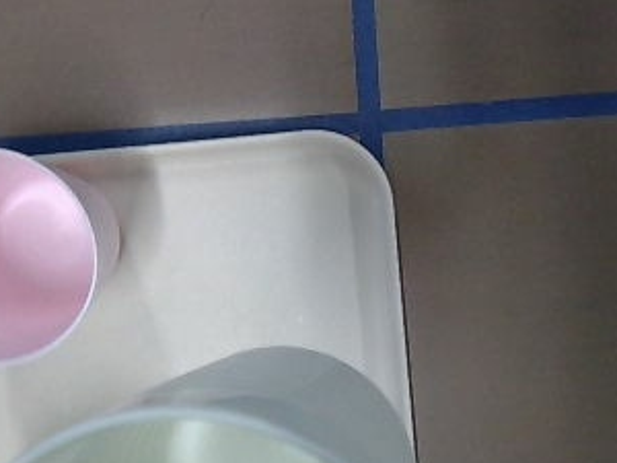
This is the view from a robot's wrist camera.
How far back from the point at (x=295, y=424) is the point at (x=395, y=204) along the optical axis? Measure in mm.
about 276 millimeters
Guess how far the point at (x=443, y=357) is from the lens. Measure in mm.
about 431 millimeters
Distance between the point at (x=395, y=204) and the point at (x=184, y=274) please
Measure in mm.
about 100 millimeters
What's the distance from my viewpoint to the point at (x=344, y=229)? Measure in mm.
about 425 millimeters
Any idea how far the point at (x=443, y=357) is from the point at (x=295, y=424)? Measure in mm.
about 289 millimeters
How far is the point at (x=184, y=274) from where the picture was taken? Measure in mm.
about 429 millimeters
